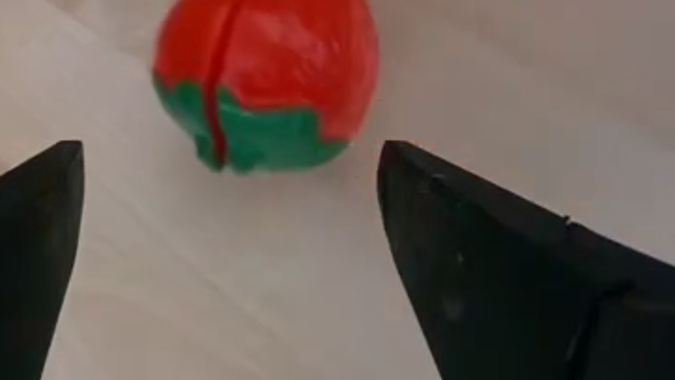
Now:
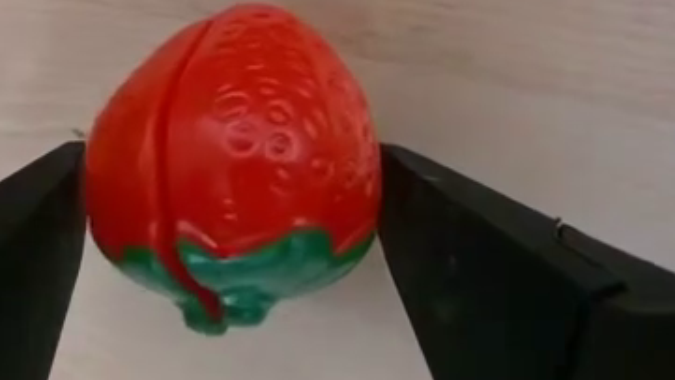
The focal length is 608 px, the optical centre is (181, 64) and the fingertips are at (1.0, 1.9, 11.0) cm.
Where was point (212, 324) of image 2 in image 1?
[215, 162]
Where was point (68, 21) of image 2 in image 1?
out of view
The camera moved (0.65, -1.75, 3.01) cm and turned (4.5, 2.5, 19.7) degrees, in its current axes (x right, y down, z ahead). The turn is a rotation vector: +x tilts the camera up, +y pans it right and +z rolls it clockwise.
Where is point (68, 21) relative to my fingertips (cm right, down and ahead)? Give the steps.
Match in image 1: out of view, so can't triangulate
Depth by eye ≈ 12.6 cm
Right of the camera = (x − centre x) × depth / focal length = (68 − 181) × 12.6 / 608 = -2.3 cm
Down from the camera = (y − centre y) × depth / focal length = (21 − 64) × 12.6 / 608 = -0.9 cm
Offset = (right, down, depth) − fingertips = (-2.3, -0.9, 12.6) − (1.0, 1.9, 11.0) = (-3.3, -2.8, 1.6) cm
Would the fingertips close on that exact spot? no
